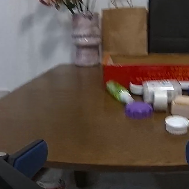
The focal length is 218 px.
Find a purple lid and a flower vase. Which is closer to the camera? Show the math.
Purple lid: at (139, 110), depth ~ 40.7 cm
Flower vase: at (86, 45), depth ~ 91.8 cm
Comparison: 40.7 < 91.8
Closer: purple lid
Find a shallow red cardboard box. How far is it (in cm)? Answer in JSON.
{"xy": [159, 72], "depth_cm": 56.9}
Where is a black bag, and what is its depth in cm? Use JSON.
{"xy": [177, 23], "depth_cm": 86.5}
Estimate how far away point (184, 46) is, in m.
0.883
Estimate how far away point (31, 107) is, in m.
0.473
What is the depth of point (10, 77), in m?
1.120
